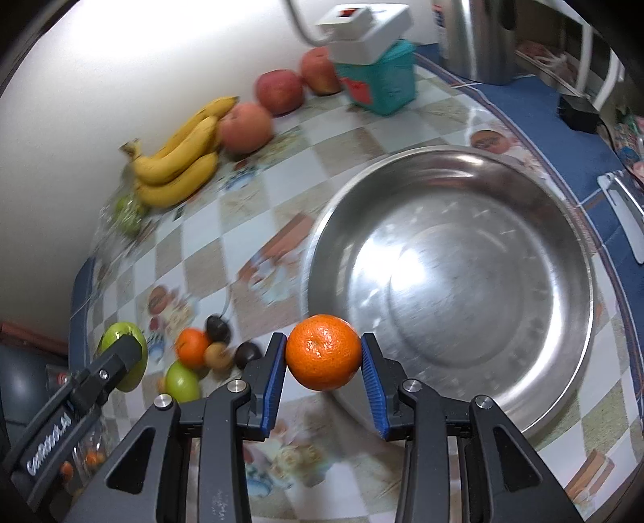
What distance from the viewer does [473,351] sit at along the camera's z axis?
0.151 m

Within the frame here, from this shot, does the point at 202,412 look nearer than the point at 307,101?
Yes

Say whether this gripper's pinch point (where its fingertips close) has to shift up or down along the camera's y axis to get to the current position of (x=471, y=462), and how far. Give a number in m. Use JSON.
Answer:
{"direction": "down", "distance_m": 0.020}

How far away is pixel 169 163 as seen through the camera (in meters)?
0.276

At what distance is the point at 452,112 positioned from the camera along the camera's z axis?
0.702 ft

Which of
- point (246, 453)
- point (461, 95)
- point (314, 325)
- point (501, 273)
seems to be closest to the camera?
point (314, 325)

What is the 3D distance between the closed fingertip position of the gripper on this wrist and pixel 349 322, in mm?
61

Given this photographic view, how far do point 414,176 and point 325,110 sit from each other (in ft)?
0.606

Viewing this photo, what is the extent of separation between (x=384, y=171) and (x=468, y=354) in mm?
158

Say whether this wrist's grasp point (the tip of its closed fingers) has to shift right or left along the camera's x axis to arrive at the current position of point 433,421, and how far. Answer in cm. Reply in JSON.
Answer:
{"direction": "right", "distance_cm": 3.2}

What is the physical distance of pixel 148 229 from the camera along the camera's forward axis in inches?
13.69

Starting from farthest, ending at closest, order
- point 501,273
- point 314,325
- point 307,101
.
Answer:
point 307,101
point 501,273
point 314,325

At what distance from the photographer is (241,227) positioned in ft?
0.844

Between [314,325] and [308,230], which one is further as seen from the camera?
[308,230]

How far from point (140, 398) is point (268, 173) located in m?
0.352

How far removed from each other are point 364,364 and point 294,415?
11.5 cm

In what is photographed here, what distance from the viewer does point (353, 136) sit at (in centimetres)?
24.6

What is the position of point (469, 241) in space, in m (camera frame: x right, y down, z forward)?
(0.121, -0.029, 0.174)

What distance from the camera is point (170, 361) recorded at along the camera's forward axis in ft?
0.806

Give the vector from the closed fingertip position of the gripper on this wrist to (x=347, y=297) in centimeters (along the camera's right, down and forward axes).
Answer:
(2.0, -2.0, 6.3)

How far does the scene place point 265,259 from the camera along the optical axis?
233mm

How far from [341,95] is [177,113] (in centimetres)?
28.2

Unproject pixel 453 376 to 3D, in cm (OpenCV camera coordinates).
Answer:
(9.6, 7.2, 15.1)

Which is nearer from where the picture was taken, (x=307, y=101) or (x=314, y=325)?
(x=314, y=325)

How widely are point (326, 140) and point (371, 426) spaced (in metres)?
0.283

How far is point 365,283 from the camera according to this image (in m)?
0.194

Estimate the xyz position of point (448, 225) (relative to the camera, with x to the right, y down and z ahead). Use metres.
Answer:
(0.107, -0.043, 0.184)
